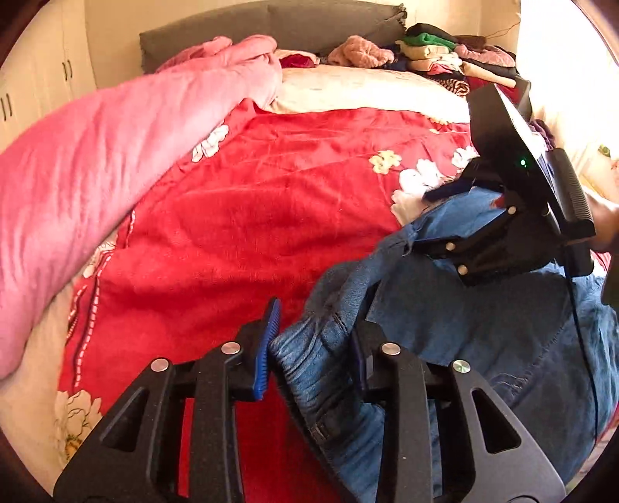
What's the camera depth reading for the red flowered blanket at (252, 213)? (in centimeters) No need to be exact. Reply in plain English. 20 centimeters.
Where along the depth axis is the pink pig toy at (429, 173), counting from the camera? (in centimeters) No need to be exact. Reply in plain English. I don't see the pink pig toy anywhere in the frame.
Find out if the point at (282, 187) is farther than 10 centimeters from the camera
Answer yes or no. Yes.
